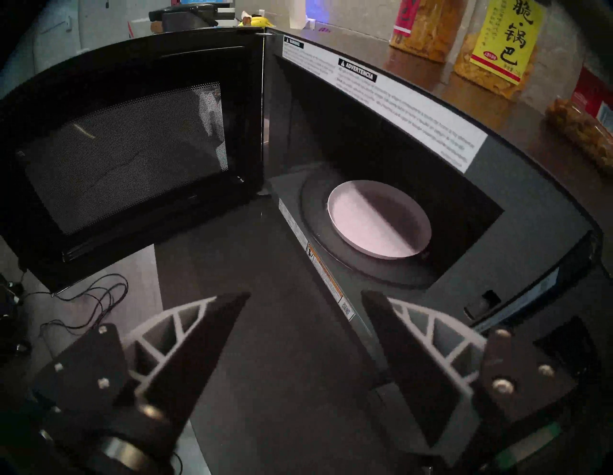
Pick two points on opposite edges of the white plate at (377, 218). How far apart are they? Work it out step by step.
Actual span ≈ 18.3 cm
Opposite edges: (329, 195), (427, 244)
Apparent span = √((427 − 329)² + (244 − 195)²) = 110 px
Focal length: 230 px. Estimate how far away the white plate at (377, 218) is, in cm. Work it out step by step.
Depth = focal length × actual span ÷ apparent span = 230 × 18.3 ÷ 110 = 38.3 cm
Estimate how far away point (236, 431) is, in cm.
23.6
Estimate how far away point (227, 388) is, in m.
0.267
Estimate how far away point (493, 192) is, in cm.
12.2
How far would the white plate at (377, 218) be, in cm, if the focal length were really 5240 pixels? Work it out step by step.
Depth = focal length × actual span ÷ apparent span = 5240 × 18.3 ÷ 110 = 871.7 cm
